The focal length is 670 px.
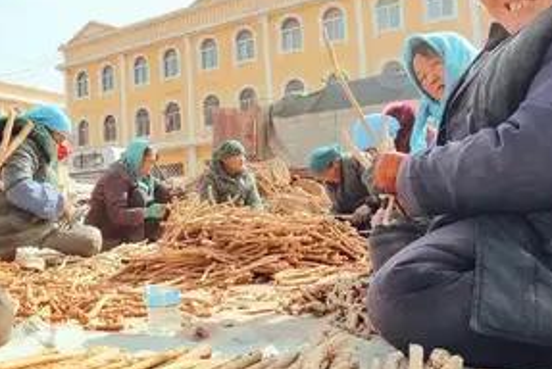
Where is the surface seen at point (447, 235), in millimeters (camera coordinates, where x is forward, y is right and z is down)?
(2029, 486, 147)

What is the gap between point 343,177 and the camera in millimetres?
6024

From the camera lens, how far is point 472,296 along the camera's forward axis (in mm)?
1885

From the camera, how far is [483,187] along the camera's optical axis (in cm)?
178

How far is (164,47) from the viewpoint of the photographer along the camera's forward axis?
31.5 m

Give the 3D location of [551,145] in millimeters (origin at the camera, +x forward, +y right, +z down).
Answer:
(1690, 641, -95)

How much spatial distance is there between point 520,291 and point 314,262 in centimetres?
291

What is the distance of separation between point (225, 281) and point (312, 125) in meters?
7.44

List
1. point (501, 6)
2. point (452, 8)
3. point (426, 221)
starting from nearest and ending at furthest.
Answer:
point (501, 6), point (426, 221), point (452, 8)

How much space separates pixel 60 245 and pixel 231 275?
215 cm

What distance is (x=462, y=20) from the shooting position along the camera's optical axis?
2491 cm

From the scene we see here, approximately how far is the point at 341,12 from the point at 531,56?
26424mm

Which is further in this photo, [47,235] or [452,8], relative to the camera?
[452,8]

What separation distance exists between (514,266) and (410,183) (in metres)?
0.36

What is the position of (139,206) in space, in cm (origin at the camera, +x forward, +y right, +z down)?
(689, -144, 23)

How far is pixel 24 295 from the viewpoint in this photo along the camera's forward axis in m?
3.39

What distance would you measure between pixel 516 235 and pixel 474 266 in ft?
0.63

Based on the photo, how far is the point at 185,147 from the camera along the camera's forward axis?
29.9 metres

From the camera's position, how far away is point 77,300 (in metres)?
3.31

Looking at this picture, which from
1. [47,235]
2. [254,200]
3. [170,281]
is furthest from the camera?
[254,200]

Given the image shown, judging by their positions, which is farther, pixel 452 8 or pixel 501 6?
pixel 452 8

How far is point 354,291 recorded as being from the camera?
3.25 m

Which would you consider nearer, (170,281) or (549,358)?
(549,358)
